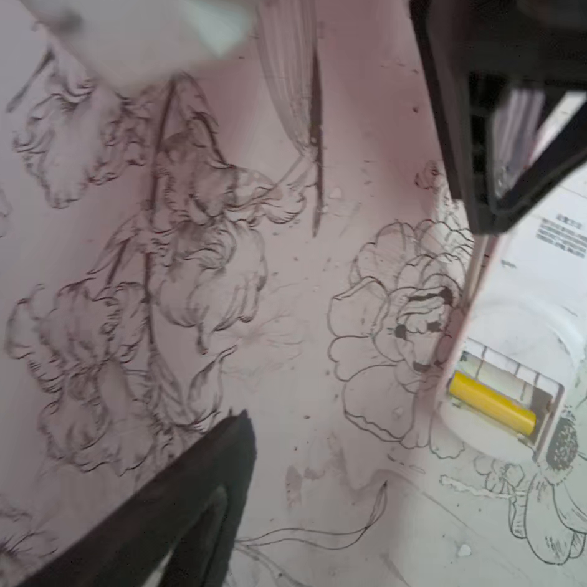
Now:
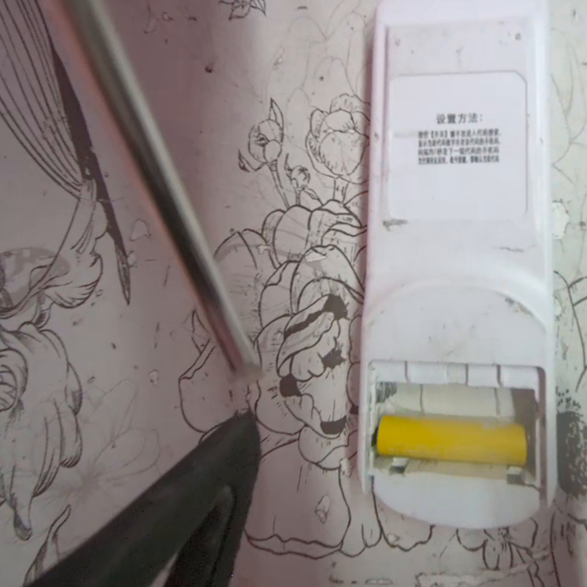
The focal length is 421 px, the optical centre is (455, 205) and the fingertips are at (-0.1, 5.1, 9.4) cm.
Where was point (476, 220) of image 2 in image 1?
[557, 285]
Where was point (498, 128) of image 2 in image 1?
out of view
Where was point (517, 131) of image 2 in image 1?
out of view
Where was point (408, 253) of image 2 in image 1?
[510, 285]
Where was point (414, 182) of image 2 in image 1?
[529, 246]
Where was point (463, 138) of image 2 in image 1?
[568, 234]
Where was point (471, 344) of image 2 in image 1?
[529, 354]
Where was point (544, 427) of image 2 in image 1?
[551, 419]
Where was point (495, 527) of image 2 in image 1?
[498, 467]
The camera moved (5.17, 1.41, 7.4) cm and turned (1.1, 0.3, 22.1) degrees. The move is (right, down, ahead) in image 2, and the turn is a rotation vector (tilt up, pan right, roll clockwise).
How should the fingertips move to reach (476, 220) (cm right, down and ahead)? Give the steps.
Match in image 1: (557, 285)
Lens distortion: small
Corrected for the turn = (557, 285) rotated by (-1.1, -0.3, -22.1) degrees = (579, 249)
Disparity in x = 579 − 476 = 103 px
Pixels from centre = 579 − 455 = 124 px
Depth = (focal length × move right − pixels from centre × move ahead) / disparity = (421 × 5.17 − 124 × 7.4) / 103 = (2176.57 − 917.6) / 103 = 1258.97 / 103 = 12.2 cm
Right of the camera = (x − centre x) × depth / focal length = (476 − 455) × 12.2 / 421 = 0.6 cm
Down from the camera = (y − centre y) × depth / focal length = (220 − 205) × 12.2 / 421 = 0.4 cm
Offset = (right, down, depth) − fingertips = (0.6, 0.4, 12.2) − (-0.1, 5.1, 9.4) = (0.7, -4.7, 2.8) cm
Is that point where the fingertips would close? no
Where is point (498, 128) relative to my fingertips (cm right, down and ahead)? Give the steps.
Match in image 1: out of view, so can't triangulate
Depth ≈ 12.6 cm
Right of the camera = (x − centre x) × depth / focal length = (498 − 455) × 12.6 / 421 = 1.3 cm
Down from the camera = (y − centre y) × depth / focal length = (128 − 205) × 12.6 / 421 = -2.3 cm
Offset = (right, down, depth) − fingertips = (1.3, -2.3, 12.6) − (-0.1, 5.1, 9.4) = (1.4, -7.4, 3.2) cm
Is that point where the fingertips would close? no
